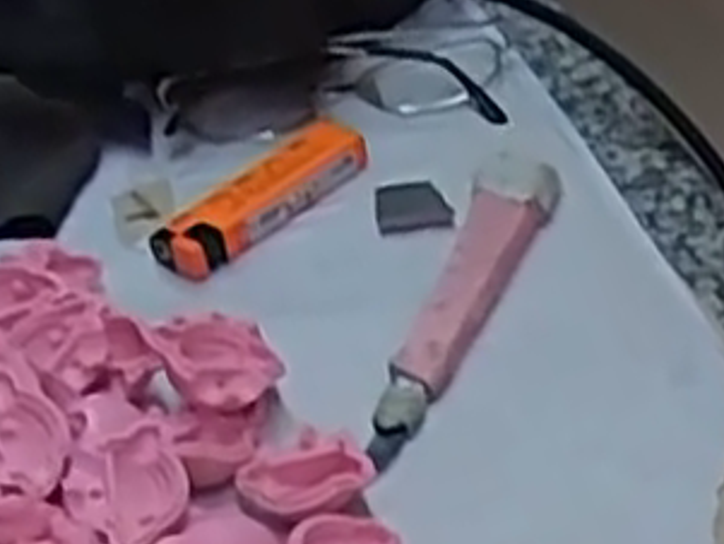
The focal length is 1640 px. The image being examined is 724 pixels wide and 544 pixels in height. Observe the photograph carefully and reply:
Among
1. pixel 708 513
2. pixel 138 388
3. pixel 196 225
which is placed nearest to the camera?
pixel 708 513

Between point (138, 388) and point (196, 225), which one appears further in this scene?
point (196, 225)

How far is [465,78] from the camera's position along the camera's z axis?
59.1cm

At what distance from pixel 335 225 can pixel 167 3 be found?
10.7 centimetres

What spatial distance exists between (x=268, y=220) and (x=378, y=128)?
62 mm

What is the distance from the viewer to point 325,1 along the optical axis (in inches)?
23.35

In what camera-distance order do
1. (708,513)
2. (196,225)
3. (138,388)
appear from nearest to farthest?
(708,513), (138,388), (196,225)

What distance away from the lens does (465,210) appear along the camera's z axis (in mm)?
528

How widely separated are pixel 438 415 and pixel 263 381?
4.9 cm

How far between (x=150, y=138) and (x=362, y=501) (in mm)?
215

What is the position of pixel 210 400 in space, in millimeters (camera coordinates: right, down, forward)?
(-41, 35, 446)

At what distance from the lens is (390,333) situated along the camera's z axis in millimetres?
515

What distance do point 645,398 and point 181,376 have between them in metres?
0.126

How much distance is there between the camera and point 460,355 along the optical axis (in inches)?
18.43

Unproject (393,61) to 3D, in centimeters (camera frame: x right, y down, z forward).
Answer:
(1.2, -7.7, 60.3)

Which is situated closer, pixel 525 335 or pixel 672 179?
pixel 525 335

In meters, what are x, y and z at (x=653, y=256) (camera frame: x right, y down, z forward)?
(0.089, -0.005, 0.497)

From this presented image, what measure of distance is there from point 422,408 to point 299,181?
0.119 meters

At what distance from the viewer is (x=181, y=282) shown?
0.515 metres

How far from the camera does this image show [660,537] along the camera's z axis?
1.320 feet

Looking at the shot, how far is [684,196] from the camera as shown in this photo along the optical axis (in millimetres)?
524

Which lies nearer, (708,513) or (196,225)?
(708,513)

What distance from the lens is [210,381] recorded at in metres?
0.445
